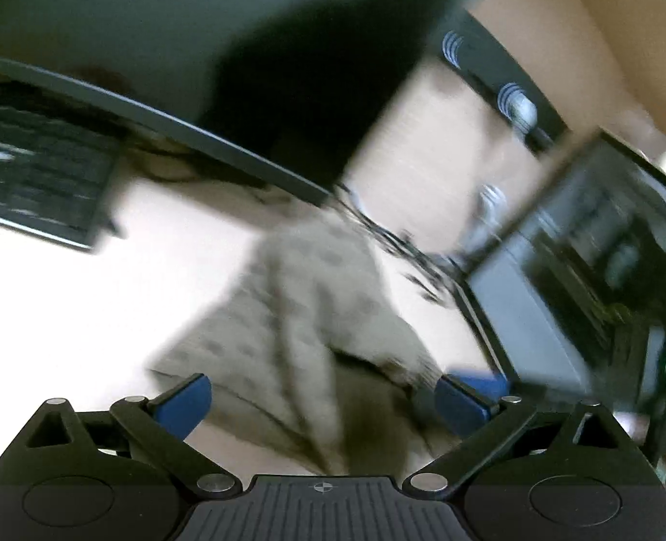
dist point [168, 445] to the laptop at pixel [601, 280] - 0.56m
viewer distance to the laptop at pixel [601, 280] - 0.43m
extra camera distance point [465, 149] compared to point [168, 445] - 0.49m
